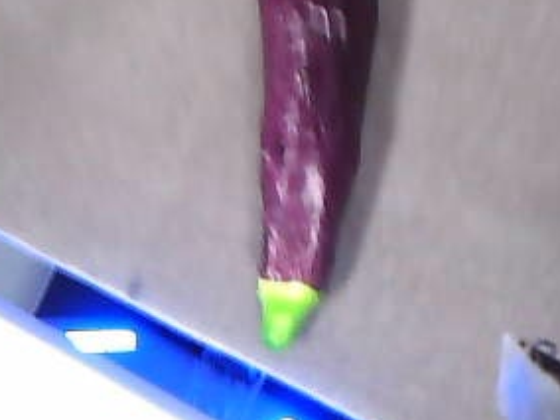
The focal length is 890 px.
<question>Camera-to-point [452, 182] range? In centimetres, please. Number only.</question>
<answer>33.3</answer>
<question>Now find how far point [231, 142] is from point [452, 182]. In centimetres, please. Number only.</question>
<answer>8.7</answer>
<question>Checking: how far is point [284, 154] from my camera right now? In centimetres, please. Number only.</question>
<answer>31.6</answer>
